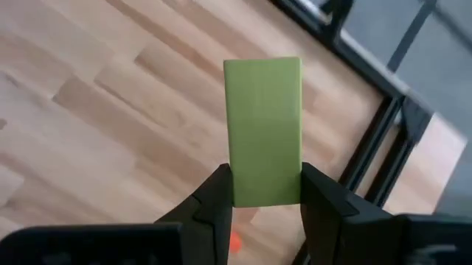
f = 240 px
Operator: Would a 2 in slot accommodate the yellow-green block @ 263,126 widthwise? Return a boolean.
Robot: True
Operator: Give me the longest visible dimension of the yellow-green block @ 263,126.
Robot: About 0.059 m
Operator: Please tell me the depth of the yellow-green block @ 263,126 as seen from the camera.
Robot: About 0.094 m
